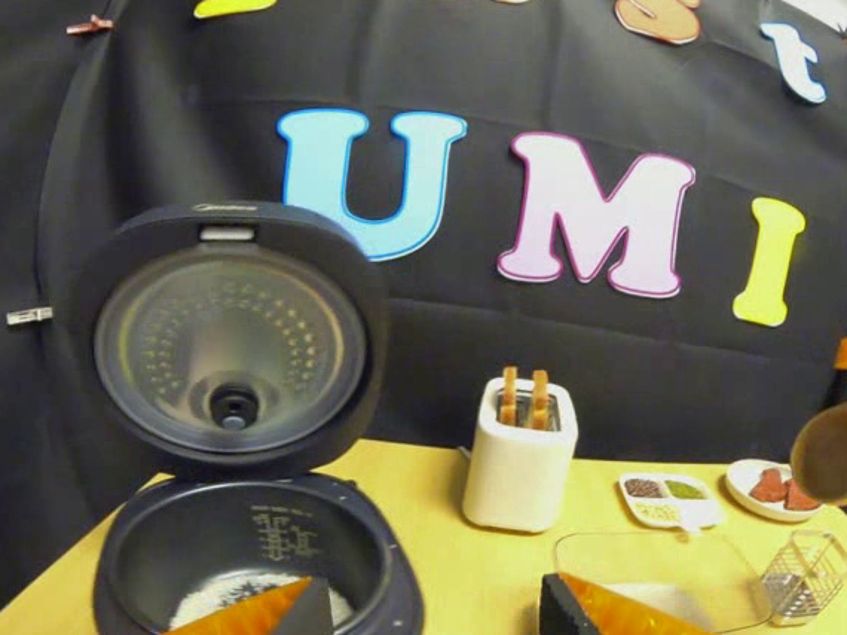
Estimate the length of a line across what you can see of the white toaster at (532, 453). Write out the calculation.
Physical span ≈ 11.9 cm
Endpoints: (473, 442), (571, 460)
Span in pixels = √((571 - 473)² + (460 - 442)²) = 100 px
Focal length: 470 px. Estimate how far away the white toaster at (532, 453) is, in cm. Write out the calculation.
Depth = focal length · physical span / span in pixels = 470 · 11.9 / 100 = 55.9 cm
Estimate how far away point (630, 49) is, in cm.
67.9
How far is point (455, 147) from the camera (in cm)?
74.0
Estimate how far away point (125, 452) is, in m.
0.840
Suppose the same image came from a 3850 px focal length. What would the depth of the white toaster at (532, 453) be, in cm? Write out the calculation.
Depth = focal length · physical span / span in pixels = 3850 · 11.9 / 100 = 458.1 cm
